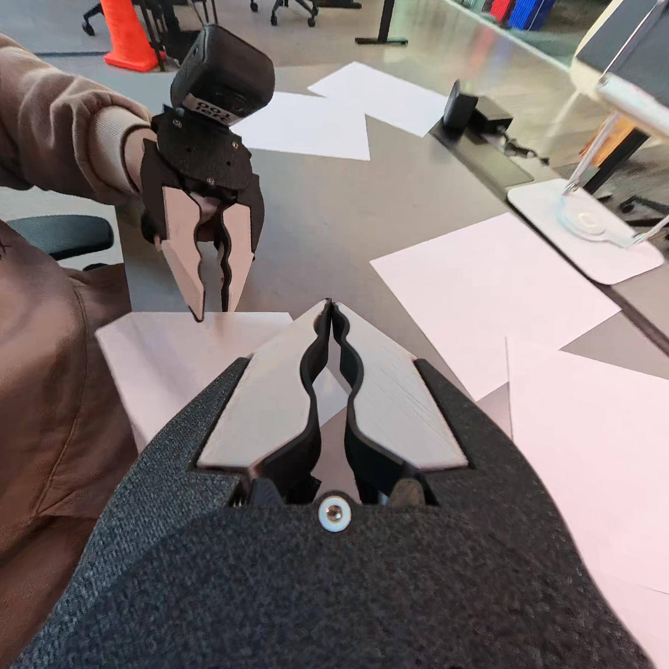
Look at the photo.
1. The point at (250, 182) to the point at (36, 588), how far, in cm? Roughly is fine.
They're about 36 cm apart.
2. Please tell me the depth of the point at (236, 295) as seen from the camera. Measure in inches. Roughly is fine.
Roughly 10 in.
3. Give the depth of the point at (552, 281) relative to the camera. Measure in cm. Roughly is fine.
The depth is 40 cm.
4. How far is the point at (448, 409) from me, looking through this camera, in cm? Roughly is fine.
Somewhere near 8 cm.
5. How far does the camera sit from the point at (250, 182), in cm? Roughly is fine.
Its depth is about 25 cm.
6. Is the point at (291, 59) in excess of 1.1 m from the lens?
yes
